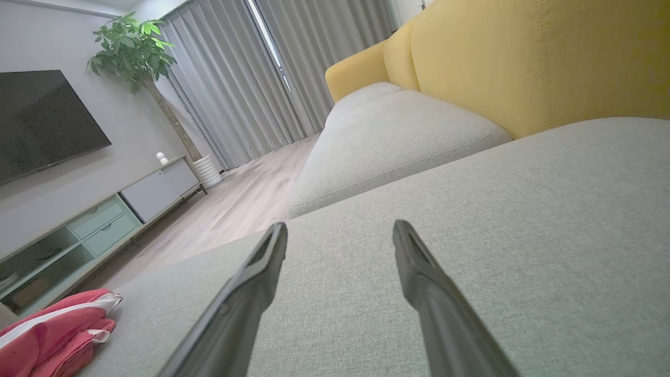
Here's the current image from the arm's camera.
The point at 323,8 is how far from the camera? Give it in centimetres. 321.6
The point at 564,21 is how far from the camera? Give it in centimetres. 43.0
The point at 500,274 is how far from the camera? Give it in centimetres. 19.7
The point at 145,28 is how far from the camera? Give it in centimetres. 281.4
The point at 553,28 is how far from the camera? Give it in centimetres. 44.1
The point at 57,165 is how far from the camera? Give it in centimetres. 200.1
